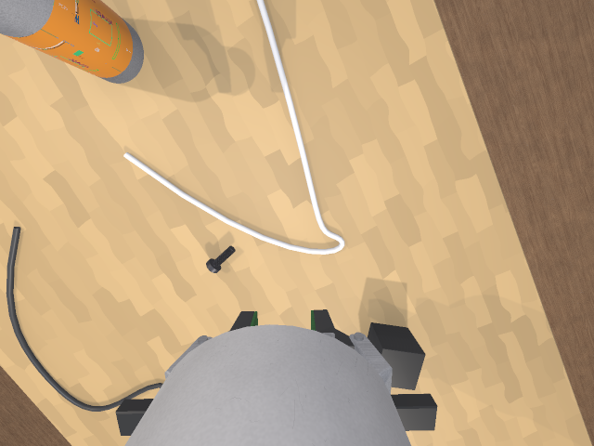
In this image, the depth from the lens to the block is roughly 23.5 cm.
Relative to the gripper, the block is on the right.
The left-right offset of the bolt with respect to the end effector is 7.0 cm left.
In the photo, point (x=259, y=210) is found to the left of the gripper.
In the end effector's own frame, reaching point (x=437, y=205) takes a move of 14.5 cm right, 5.5 cm up and 10.9 cm forward.
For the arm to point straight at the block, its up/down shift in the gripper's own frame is 7.8 cm down.
